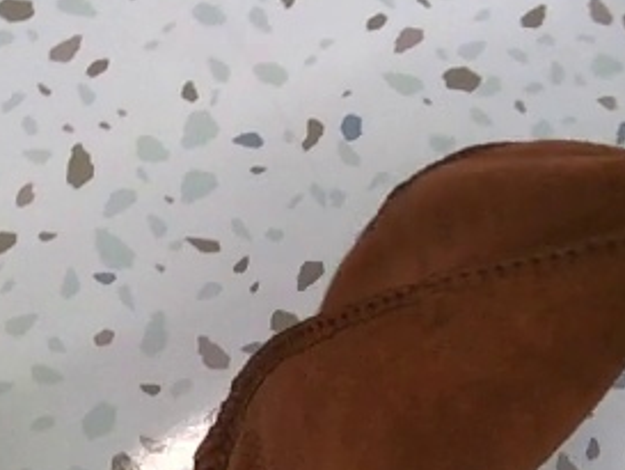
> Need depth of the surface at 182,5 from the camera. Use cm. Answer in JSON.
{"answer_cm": 51.9}
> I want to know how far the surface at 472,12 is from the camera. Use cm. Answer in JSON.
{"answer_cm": 54.3}
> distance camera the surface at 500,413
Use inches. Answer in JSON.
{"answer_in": 8.2}
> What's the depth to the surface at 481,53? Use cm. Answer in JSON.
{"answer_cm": 53.3}
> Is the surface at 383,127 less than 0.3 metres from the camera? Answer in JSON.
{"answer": false}
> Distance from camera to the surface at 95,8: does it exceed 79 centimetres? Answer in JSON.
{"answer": false}
